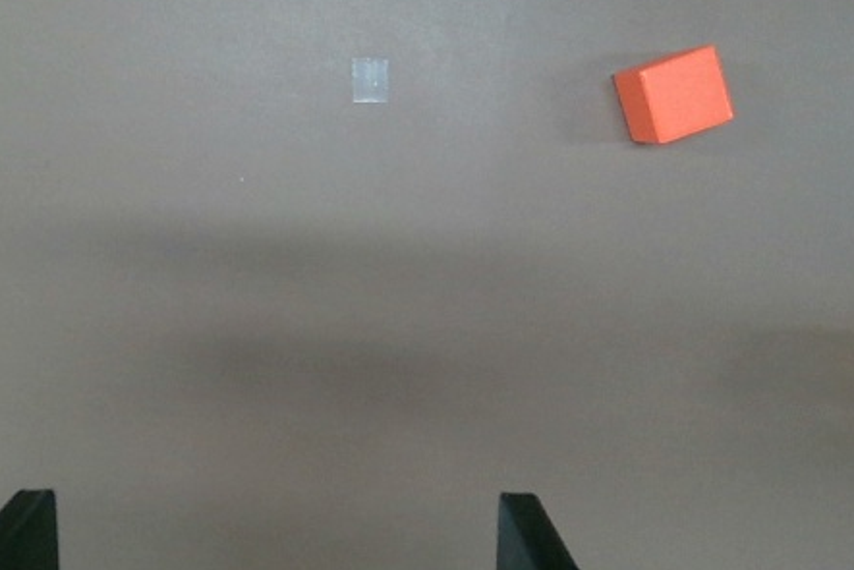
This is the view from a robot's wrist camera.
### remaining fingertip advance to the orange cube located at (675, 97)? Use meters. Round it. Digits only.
0.32

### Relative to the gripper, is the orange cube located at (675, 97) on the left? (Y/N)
N

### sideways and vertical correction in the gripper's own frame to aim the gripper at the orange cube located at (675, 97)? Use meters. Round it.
right by 0.23, up by 0.12

